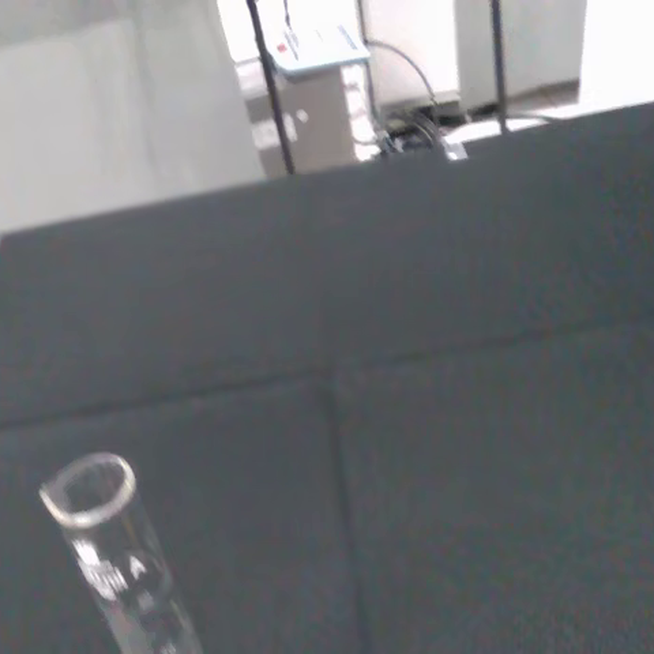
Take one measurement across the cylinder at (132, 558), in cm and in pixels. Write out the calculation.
Actual size: about 2.6 cm
Edge pixels: (84, 577), (161, 547)
Size in the image = sqrt((161 - 84)^2 + (577 - 547)^2) = 83 px
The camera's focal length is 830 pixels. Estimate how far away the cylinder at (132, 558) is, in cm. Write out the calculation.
Depth = focal length * actual size / size in the image = 830 * 2.6 / 83 = 26.0 cm
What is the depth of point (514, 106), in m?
2.177
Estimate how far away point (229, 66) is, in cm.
188.8
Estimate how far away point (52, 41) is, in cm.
175.9
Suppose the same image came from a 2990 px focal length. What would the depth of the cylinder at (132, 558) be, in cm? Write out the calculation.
Depth = focal length * actual size / size in the image = 2990 * 2.6 / 83 = 93.7 cm
